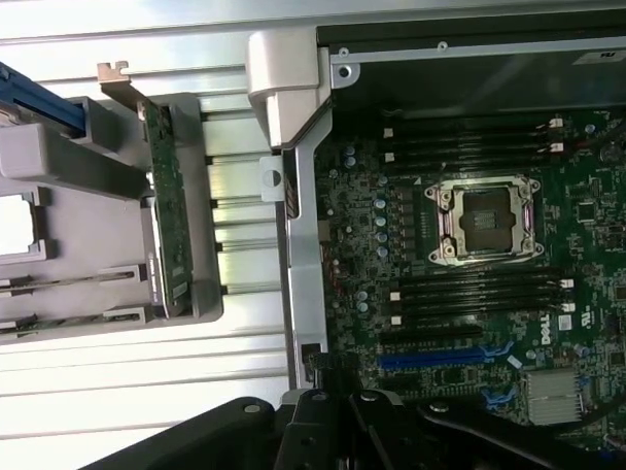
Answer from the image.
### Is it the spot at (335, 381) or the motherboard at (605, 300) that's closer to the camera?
The spot at (335, 381).

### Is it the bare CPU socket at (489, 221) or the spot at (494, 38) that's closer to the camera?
The spot at (494, 38).

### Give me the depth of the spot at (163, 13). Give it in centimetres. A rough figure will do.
37 cm.

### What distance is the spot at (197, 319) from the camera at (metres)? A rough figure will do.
0.36 m.

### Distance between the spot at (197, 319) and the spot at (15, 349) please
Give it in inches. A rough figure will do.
7 in.

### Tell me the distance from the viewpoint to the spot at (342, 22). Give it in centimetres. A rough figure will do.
37 cm.

